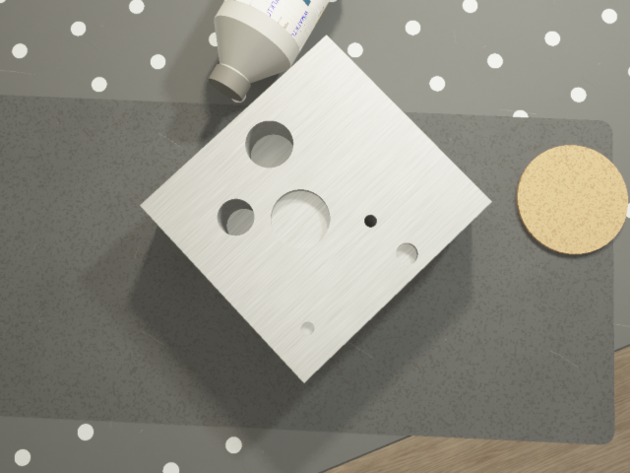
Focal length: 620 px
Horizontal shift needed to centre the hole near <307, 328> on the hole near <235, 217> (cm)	9.2 cm
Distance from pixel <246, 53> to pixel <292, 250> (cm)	14.9 cm
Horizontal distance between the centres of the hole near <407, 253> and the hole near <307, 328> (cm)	8.6 cm
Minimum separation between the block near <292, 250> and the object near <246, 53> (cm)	1.0 cm
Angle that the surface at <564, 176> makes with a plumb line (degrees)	90°
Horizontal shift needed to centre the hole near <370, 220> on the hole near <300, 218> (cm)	4.9 cm
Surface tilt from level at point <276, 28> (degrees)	32°
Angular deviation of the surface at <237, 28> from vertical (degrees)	51°
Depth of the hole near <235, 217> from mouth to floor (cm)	4.7 cm
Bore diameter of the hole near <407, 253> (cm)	1.6 cm
